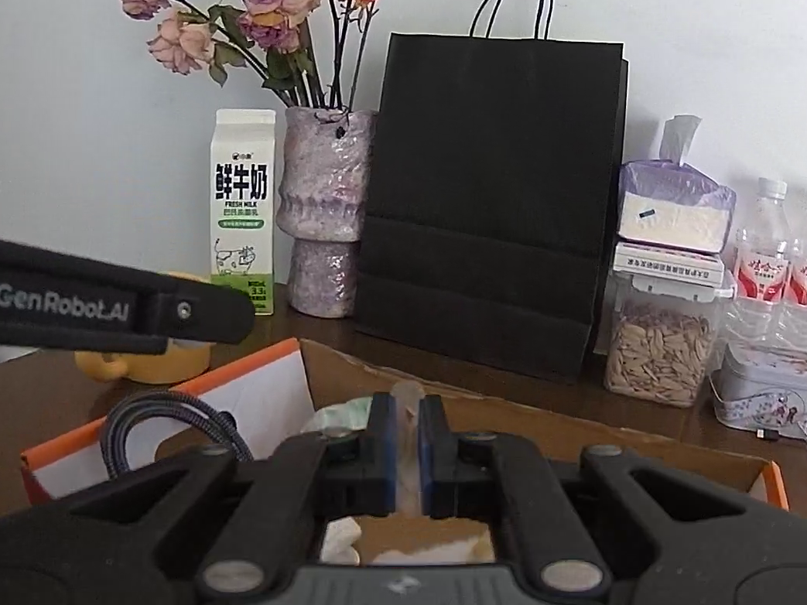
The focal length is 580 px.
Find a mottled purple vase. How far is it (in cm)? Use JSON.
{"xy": [324, 182], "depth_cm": 62.2}
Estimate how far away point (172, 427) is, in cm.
29.8
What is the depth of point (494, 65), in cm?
53.7
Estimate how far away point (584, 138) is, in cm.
49.7
